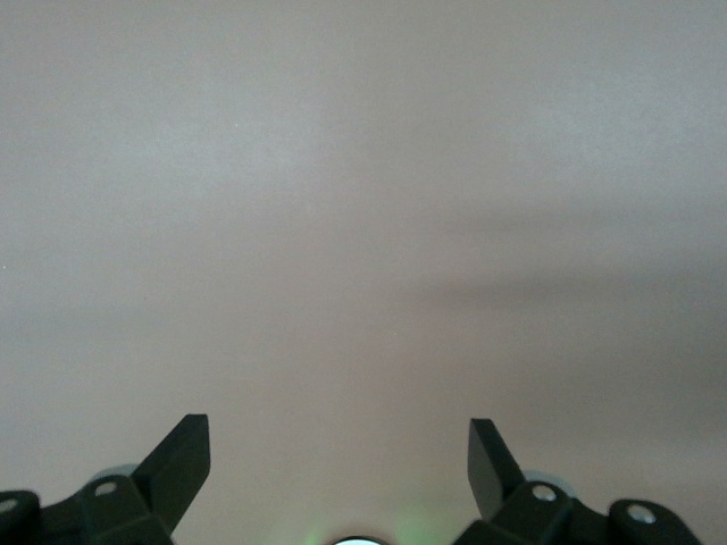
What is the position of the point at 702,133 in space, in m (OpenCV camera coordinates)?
(0.425, -0.183, 0.553)

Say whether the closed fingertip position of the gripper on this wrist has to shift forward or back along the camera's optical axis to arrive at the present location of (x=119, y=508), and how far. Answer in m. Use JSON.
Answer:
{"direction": "back", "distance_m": 0.065}

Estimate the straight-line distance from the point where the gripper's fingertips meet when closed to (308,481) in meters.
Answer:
0.563

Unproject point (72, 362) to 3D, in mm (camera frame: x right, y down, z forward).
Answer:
(-425, 123, 629)

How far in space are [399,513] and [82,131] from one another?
0.701m

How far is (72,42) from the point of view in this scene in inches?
21.34

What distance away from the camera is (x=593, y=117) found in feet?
1.809

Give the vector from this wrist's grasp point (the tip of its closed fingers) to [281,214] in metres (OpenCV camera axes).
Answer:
(-0.103, -0.146, 0.417)

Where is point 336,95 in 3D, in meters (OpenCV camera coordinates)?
(-0.038, -0.228, 0.551)

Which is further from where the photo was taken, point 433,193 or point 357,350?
point 357,350

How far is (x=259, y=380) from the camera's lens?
0.631 m

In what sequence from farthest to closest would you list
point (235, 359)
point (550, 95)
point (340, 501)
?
point (340, 501) > point (235, 359) > point (550, 95)

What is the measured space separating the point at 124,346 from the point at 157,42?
1.339 ft

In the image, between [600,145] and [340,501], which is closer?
[600,145]

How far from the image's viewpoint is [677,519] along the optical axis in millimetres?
97

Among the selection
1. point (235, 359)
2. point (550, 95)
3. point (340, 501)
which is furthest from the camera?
point (340, 501)

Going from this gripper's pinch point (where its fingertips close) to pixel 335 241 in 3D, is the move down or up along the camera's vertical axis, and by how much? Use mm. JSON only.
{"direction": "up", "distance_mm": 110}

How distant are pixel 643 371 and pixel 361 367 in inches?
15.73

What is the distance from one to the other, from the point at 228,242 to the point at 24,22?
1.177 ft

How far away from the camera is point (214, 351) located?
62.3 cm

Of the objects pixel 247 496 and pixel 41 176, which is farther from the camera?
pixel 247 496

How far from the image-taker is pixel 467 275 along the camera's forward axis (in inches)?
23.44

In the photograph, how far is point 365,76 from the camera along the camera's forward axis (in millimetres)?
546

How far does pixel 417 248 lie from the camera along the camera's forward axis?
589 mm

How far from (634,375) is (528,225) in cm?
26.9

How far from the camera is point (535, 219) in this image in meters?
0.579

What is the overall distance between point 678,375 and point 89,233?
84.2cm
